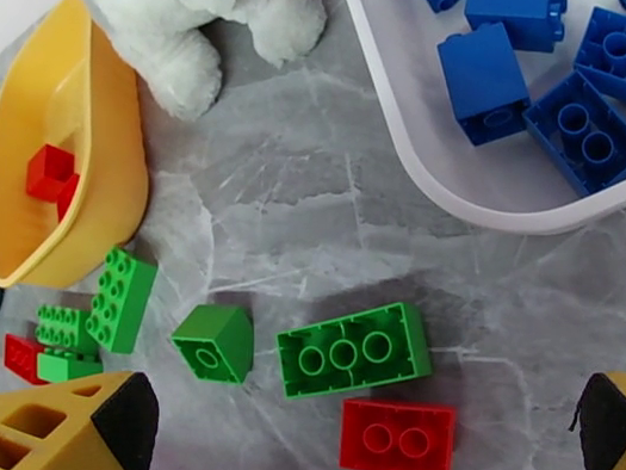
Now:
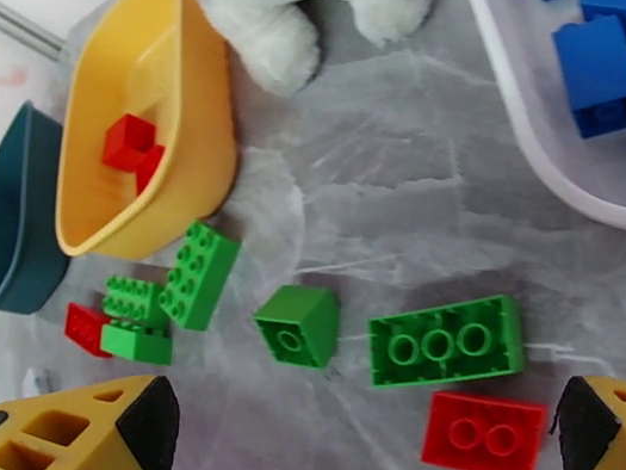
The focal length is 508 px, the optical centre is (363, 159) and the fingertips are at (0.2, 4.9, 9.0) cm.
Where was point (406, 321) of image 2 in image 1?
[312, 333]
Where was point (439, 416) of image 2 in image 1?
[352, 423]
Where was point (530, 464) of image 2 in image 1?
[445, 464]
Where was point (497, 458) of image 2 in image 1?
[412, 460]
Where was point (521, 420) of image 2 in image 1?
[432, 422]
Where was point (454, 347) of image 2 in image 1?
[360, 356]
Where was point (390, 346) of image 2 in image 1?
[300, 358]
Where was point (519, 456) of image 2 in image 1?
[433, 457]
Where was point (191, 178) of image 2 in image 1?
[107, 203]
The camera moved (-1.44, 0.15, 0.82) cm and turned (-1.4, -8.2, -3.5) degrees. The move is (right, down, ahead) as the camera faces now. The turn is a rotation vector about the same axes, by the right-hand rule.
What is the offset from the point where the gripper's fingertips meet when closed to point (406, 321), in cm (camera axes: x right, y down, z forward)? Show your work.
In image 1: (312, 333)
Lens distortion: too large to triangulate
Depth by eye ≈ 21.1 cm
Right of the camera ≈ 1.9 cm
Down from the camera ≈ 7.0 cm
From the fingertips = (right, down, depth) − fingertips = (1.9, 7.0, 21.1) − (0.2, 4.9, 9.0) = (1.7, 2.1, 12.1) cm
If I closed now, would that point be between the fingertips? no
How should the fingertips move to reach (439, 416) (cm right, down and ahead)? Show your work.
In image 1: (352, 423)
Lens distortion: too large to triangulate
Depth by eye ≈ 18.1 cm
Right of the camera ≈ 3.1 cm
Down from the camera ≈ 10.3 cm
From the fingertips = (right, down, depth) − fingertips = (3.1, 10.3, 18.1) − (0.2, 4.9, 9.0) = (2.9, 5.4, 9.1) cm
If I closed now, would that point be between the fingertips? no
